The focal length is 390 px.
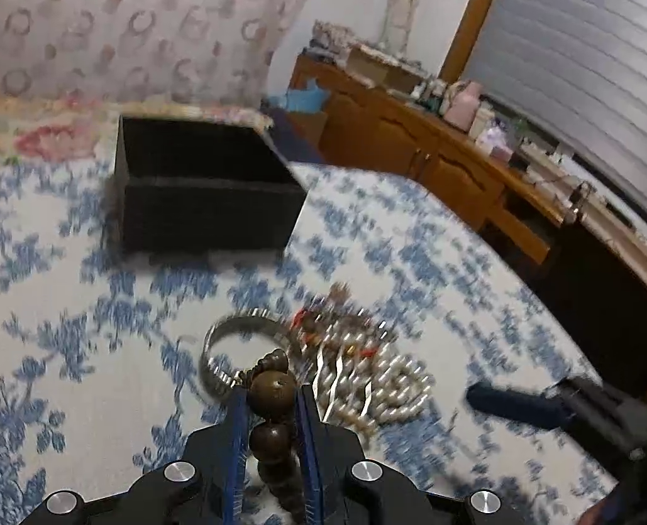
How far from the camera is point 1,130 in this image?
2.677 feet

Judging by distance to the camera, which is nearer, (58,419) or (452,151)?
(58,419)

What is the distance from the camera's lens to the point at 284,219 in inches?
11.20

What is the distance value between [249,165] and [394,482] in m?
0.325

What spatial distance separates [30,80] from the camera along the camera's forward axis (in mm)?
1372

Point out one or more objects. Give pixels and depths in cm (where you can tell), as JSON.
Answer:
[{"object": "metal bangle", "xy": [223, 339]}, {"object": "wooden sideboard", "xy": [430, 151], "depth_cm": 154.8}, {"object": "open black box", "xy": [204, 194], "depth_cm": 23.8}, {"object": "brown wooden bead bracelet", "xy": [271, 395]}]

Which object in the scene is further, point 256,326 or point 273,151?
point 273,151

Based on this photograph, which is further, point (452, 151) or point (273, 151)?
point (452, 151)

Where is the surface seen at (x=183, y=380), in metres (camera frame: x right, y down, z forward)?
(-0.072, 0.061, 0.184)

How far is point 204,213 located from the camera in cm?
24.8

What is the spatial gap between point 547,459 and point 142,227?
1.123 feet

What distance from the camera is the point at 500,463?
0.714 ft

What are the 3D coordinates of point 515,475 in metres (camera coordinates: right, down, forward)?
(0.138, 0.140, 0.213)

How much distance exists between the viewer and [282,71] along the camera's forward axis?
2.175 metres

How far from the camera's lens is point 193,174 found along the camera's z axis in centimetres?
34.8

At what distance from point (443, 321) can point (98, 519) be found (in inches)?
11.77

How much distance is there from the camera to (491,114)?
1.569m

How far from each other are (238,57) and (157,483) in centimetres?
228.2
